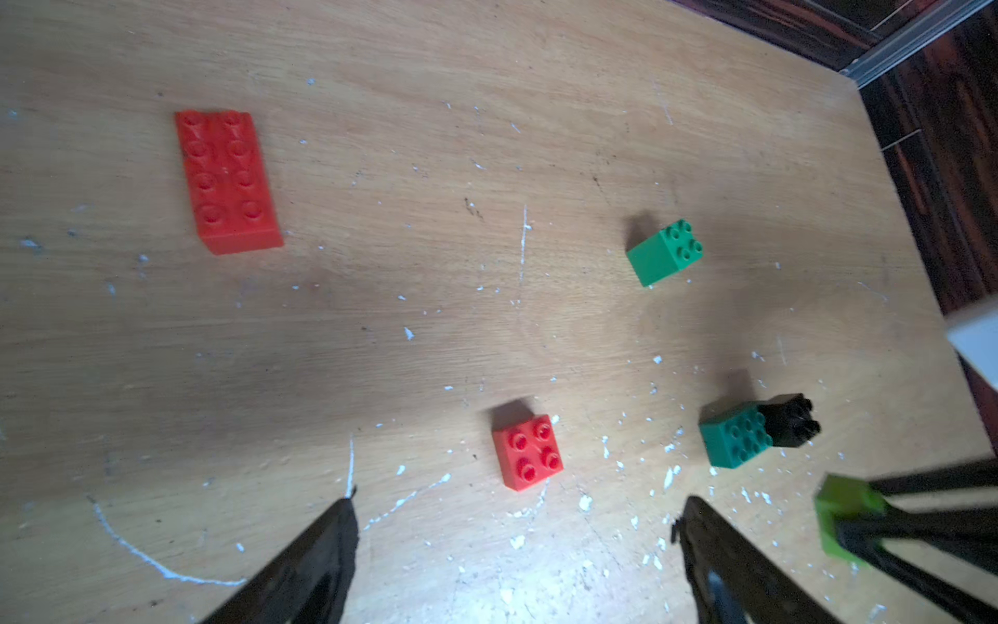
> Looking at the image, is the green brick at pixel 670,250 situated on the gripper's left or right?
Right.
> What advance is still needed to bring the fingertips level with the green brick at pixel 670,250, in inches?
Approximately 7.5 inches.
